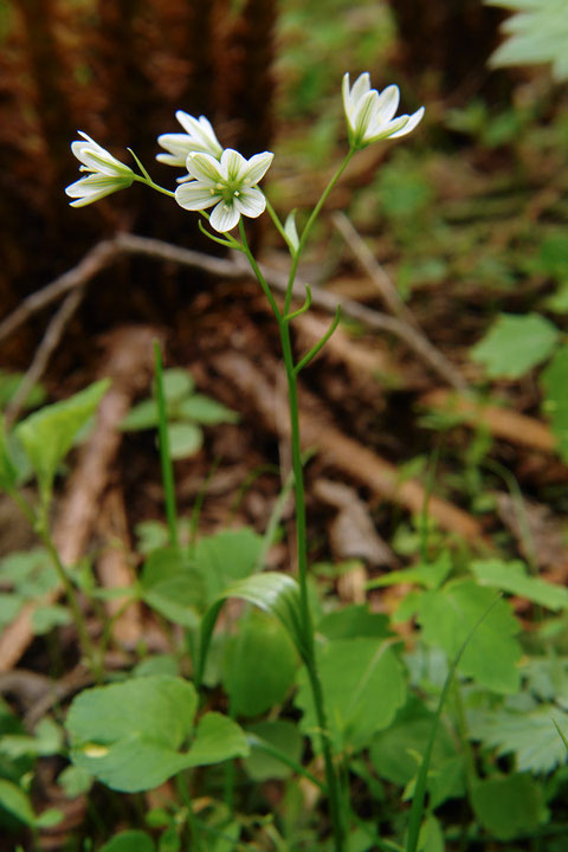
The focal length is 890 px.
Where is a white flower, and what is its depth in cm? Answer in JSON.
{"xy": [225, 186], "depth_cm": 17.1}
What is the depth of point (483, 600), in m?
0.207
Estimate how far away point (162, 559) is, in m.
0.232
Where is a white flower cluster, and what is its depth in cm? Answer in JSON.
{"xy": [228, 166], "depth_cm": 16.9}
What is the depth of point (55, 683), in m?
0.265
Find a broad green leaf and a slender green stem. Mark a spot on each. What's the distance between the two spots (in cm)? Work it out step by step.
Broad green leaf: at (133, 730), depth ≈ 19.1 cm
Slender green stem: at (166, 447), depth ≈ 22.7 cm
Difference in the image plane ≈ 6.0 cm
Depth difference = 22.7 - 19.1 = 3.6 cm
Straight-line distance = √(difference in the image plane² + depth difference²) = √(6.0² + 3.6²) = 7.0 cm
